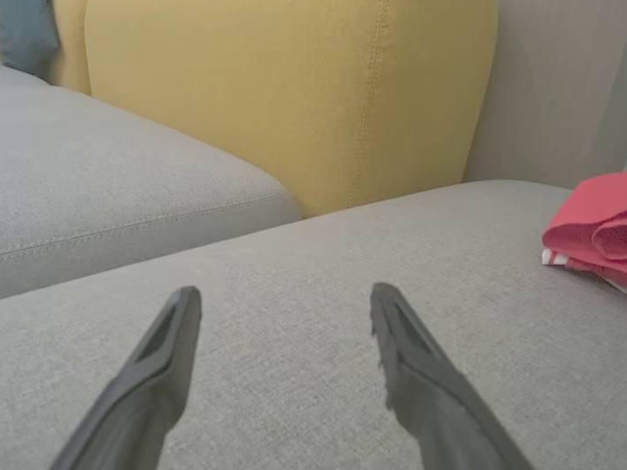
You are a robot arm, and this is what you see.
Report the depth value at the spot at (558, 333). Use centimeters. Looks like 24.9 cm.
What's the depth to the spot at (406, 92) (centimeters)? I'd estimate 60.3 cm.
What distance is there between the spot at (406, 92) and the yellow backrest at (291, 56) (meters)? My estimate is 0.175 m.
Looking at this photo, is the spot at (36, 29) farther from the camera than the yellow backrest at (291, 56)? Yes.
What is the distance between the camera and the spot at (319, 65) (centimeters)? It's about 61.1 cm away.
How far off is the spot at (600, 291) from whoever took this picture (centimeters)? That's 30.2 cm.
